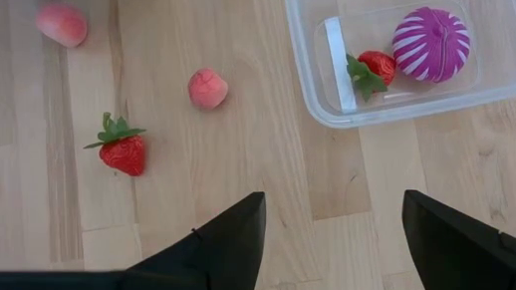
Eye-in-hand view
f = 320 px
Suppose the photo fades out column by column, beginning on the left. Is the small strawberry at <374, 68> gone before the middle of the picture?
No.

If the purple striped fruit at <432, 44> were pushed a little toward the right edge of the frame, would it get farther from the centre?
Yes.

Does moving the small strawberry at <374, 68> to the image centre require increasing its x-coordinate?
No.

